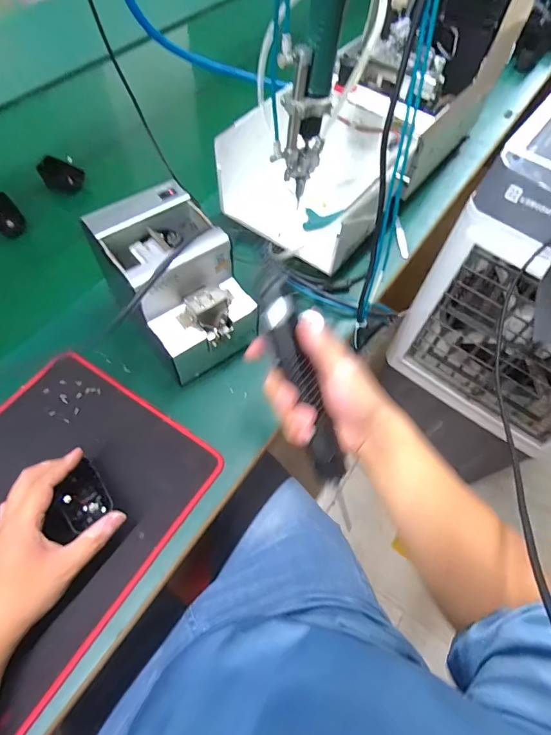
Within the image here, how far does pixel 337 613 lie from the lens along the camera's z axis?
1.617 ft

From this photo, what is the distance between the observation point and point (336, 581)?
534 millimetres

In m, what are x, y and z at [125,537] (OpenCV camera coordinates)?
(-0.159, 0.180, 0.424)

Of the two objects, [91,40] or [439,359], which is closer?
[439,359]

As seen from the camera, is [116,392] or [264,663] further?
[116,392]

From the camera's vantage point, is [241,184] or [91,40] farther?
[91,40]

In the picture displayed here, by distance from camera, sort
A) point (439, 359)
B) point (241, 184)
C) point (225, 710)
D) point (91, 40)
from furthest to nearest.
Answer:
point (91, 40) → point (439, 359) → point (241, 184) → point (225, 710)

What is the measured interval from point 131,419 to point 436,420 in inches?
32.03

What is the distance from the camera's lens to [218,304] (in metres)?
0.468

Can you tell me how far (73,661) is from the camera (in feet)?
1.198

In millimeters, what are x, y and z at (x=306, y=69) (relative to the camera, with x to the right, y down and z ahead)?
(31, -292, 392)

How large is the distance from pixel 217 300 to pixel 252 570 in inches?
14.67

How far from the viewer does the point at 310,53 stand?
0.380 metres

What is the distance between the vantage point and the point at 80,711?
46.2 cm

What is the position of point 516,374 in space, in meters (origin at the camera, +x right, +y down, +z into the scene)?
(0.501, 0.015, 0.831)

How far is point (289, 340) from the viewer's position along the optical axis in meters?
0.377

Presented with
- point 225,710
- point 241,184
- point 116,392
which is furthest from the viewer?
point 241,184

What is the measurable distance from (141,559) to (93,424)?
0.564ft

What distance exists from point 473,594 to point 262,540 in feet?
1.004

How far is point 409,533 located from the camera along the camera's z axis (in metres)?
0.388

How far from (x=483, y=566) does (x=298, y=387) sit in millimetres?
225

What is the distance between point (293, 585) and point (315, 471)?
229 millimetres

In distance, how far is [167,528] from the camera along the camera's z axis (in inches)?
16.92
